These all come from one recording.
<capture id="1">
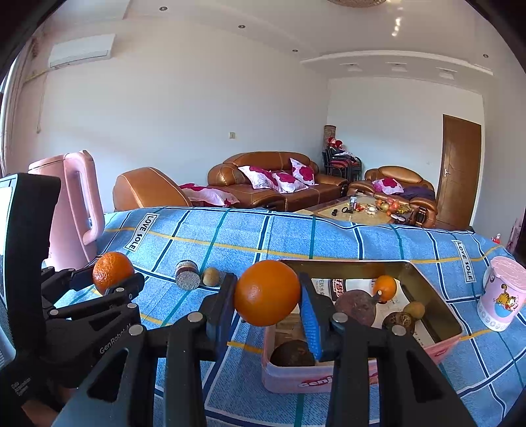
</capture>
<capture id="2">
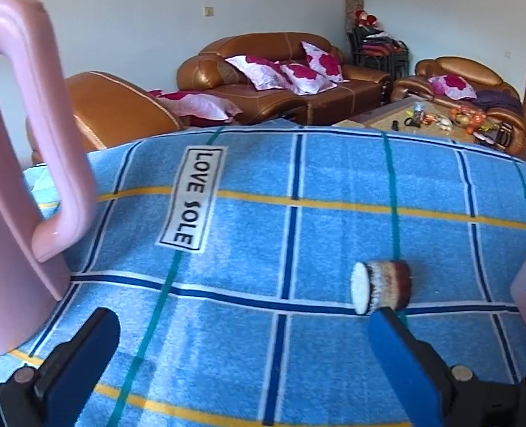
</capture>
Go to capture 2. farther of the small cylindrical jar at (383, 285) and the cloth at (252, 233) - The cloth
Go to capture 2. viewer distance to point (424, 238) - 0.2m
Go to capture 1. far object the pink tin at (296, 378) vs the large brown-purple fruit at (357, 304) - The large brown-purple fruit
